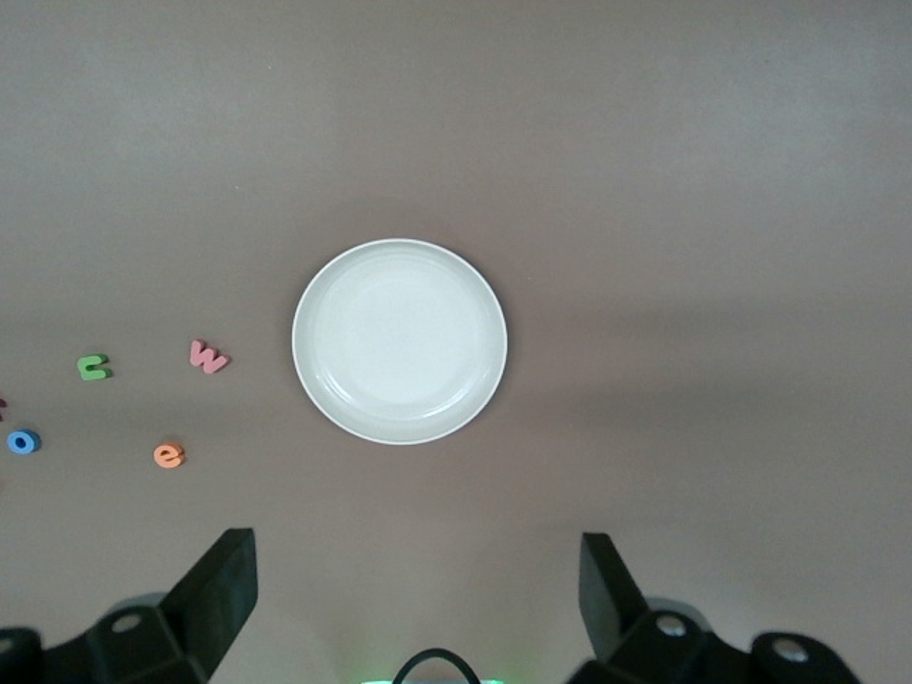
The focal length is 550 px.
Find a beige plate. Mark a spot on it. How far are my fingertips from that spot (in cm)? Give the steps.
Where the fingertips would meet: at (423, 545), depth ≈ 16.4 cm
Beige plate: at (401, 338), depth ≈ 52.7 cm
Forward = object depth - fingertip depth = 52.7 - 16.4 = 36.3 cm
Right of the fingertips ≈ -4.5 cm
Down from the fingertips ≈ -6.5 cm
Total distance = sqrt(forward^2 + right^2 + down^2) = sqrt(36.3^2 + (-4.5)^2 + (-6.5)^2) = 37.2 cm
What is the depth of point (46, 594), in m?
0.60
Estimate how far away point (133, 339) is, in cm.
52.8
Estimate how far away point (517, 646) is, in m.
0.63
